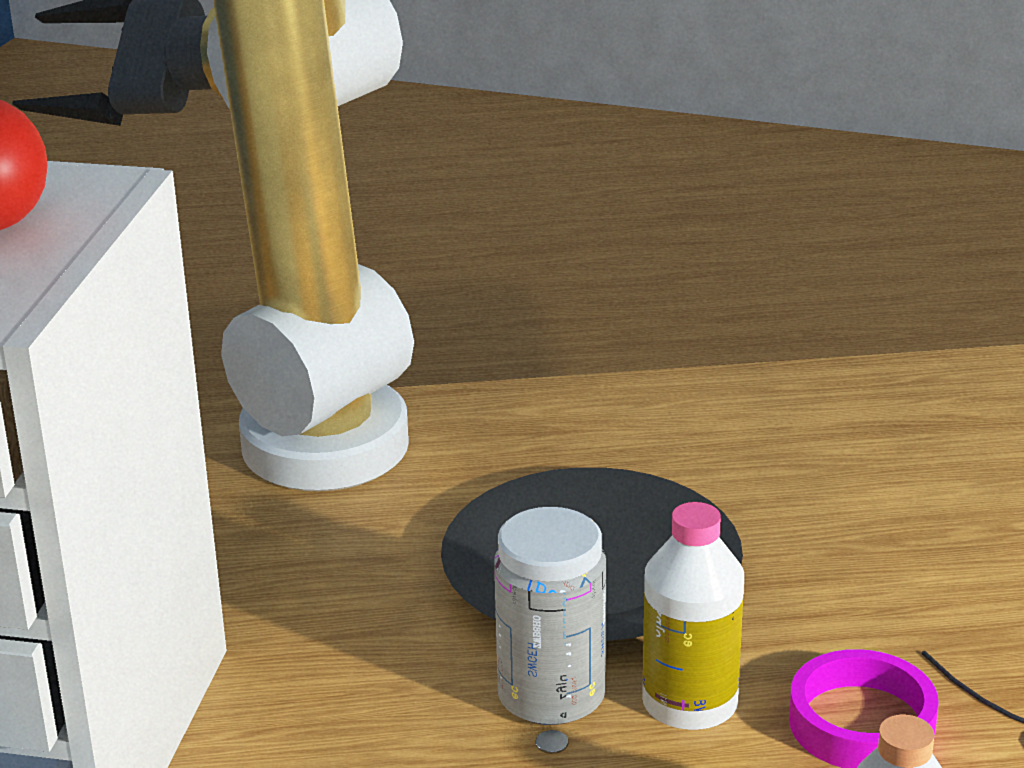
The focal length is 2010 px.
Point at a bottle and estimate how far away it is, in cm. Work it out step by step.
Location: (692, 623)
Edge pixels: (687, 728), (697, 502)
Apparent span = sqrt((697 - 687)**2 + (728 - 502)**2) = 226 px
Actual span ~ 15.2 cm
Depth = focal length * actual span / apparent span = 2010 * 15.2 / 226 = 135.2 cm
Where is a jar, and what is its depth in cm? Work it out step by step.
Location: (550, 615)
Edge pixels: (550, 507), (550, 724)
Apparent span = 724 - 507 = 217 px
Actual span ~ 14.1 cm
Depth = focal length * actual span / apparent span = 2010 * 14.1 / 217 = 130.6 cm
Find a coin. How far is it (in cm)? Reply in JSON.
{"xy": [552, 741], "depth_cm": 128.9}
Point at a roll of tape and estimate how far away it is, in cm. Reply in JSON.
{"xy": [848, 674], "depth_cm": 133.0}
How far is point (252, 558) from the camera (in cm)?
147.4
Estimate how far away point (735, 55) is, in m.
4.446
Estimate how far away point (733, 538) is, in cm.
145.6
